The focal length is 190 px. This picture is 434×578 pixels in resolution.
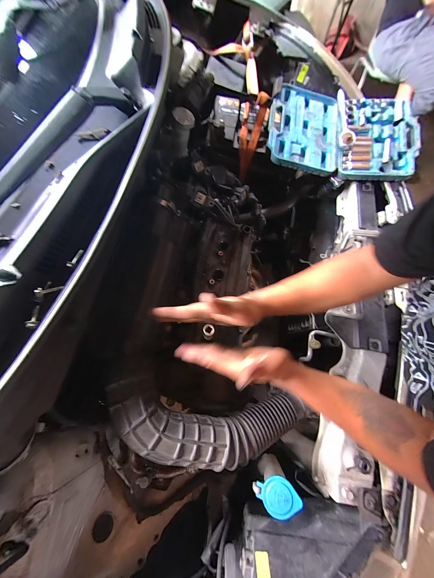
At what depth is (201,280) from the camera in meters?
0.461

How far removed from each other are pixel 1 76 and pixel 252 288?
0.594 m

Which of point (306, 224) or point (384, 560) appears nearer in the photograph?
point (384, 560)

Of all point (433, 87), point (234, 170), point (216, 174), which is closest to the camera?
point (216, 174)

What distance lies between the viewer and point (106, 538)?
350 millimetres

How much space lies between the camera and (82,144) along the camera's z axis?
328mm

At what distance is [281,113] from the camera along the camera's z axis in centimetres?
55.2

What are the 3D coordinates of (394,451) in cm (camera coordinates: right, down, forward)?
(23.3, 21.3, 25.4)

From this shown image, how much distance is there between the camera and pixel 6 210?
262 mm

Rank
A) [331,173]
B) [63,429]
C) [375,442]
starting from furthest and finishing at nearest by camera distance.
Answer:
1. [331,173]
2. [63,429]
3. [375,442]

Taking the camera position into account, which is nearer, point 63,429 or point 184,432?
point 184,432

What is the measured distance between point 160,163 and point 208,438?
0.696 metres

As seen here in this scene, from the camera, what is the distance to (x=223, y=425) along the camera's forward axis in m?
0.326

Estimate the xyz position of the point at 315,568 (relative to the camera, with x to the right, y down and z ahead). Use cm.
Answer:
(14.3, 40.7, 28.3)

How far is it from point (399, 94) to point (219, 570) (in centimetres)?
222.9

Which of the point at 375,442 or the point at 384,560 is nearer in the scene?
the point at 375,442

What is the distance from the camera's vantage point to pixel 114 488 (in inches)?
15.51

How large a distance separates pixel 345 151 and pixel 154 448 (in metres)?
0.779

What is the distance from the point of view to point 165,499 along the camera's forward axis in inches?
15.82

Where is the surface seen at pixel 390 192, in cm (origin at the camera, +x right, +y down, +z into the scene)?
(45.8, -25.3, 51.3)

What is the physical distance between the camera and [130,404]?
29.3 cm

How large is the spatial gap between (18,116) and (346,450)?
2.481 ft

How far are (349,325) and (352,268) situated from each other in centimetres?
16.4
